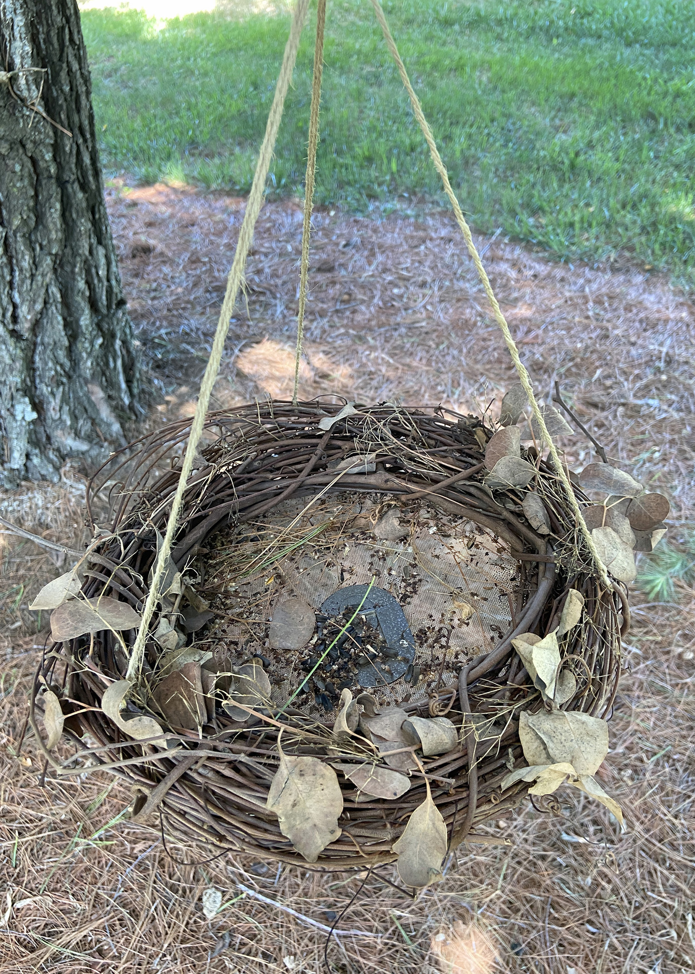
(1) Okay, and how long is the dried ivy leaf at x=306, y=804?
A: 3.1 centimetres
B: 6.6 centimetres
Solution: B
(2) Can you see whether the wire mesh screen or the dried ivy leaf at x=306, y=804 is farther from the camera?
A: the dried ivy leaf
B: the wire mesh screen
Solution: B
